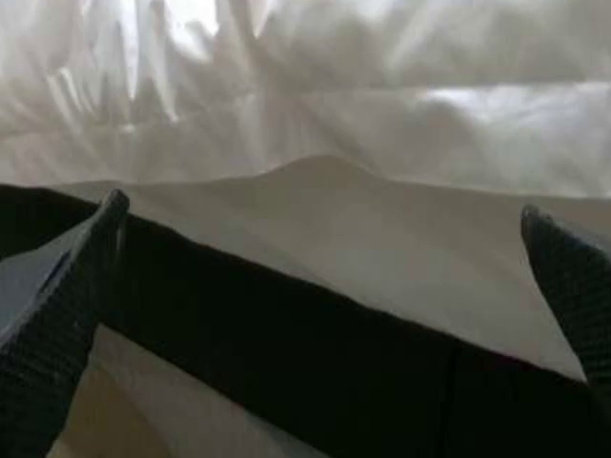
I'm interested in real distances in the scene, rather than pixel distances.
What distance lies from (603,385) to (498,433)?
258 millimetres

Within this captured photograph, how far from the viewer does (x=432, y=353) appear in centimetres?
33.7

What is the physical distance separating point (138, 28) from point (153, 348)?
0.29 metres

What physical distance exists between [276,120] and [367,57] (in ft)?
0.21

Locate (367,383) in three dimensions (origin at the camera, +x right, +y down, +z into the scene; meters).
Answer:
(0.049, 0.093, 0.373)

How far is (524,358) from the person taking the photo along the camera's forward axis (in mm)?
292

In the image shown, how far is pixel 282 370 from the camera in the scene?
420 mm

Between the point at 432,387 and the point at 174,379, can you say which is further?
the point at 174,379

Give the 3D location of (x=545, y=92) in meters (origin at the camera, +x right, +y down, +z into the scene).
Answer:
(0.104, -0.044, 0.204)

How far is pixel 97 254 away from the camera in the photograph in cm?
10.3

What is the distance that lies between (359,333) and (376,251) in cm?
7.9

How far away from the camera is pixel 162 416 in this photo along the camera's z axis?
55.3cm

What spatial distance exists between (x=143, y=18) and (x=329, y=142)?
15.2cm

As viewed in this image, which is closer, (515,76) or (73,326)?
(73,326)

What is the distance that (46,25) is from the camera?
387 millimetres

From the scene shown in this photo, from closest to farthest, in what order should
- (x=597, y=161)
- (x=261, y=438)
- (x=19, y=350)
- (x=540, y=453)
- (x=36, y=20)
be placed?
1. (x=19, y=350)
2. (x=597, y=161)
3. (x=540, y=453)
4. (x=36, y=20)
5. (x=261, y=438)

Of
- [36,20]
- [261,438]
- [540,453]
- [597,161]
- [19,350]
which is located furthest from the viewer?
[261,438]

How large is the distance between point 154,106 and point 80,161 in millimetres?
139

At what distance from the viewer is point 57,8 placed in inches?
14.94

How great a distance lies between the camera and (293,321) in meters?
0.40

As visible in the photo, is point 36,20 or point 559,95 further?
point 36,20

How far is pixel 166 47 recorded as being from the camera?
0.984 feet

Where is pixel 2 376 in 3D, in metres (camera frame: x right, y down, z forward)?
(-0.047, 0.017, 0.070)
